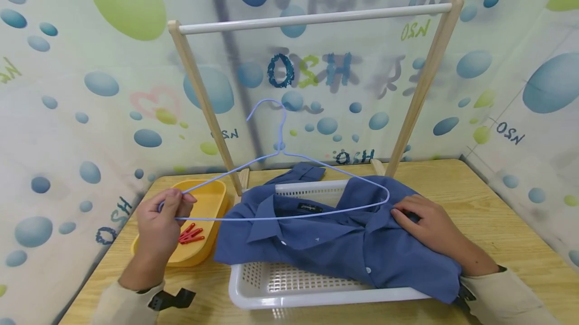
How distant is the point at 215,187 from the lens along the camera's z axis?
0.578 meters

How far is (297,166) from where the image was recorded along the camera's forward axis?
0.694 metres

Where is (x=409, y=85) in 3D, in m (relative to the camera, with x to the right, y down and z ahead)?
(0.296, -0.219, 0.550)

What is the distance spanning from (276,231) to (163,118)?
0.457 meters

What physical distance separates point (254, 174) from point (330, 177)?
0.788ft

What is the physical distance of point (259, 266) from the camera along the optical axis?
440mm

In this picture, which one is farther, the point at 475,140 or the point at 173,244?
the point at 475,140

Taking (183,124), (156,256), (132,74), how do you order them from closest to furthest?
(156,256), (132,74), (183,124)

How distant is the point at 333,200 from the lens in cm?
51.5

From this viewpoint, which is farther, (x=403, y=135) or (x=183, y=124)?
(x=183, y=124)

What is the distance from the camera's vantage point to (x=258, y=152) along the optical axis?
65.5cm

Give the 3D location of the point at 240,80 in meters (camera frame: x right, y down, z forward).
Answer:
(-0.123, -0.208, 0.495)

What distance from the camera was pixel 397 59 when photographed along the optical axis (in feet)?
1.661

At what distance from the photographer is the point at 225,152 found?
0.496 meters

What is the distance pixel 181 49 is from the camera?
33.5 cm

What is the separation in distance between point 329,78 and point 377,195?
1.090 ft

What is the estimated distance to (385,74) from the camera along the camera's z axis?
51.7 cm

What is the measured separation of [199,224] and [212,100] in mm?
350

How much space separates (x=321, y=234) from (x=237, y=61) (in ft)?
1.411

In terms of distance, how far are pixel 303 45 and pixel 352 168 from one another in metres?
0.429

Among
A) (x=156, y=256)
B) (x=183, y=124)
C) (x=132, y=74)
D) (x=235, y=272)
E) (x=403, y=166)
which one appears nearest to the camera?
(x=156, y=256)

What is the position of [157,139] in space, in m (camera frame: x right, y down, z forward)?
(-0.393, -0.071, 0.618)

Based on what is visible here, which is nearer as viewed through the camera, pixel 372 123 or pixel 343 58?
pixel 343 58
